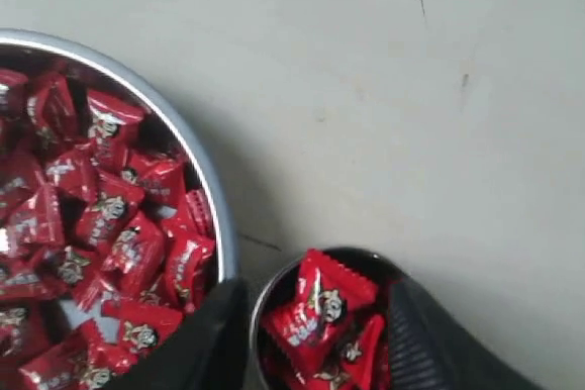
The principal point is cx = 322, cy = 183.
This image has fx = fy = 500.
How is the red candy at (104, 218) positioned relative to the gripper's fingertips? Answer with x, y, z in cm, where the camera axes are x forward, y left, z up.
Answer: (12.0, 10.3, 1.5)
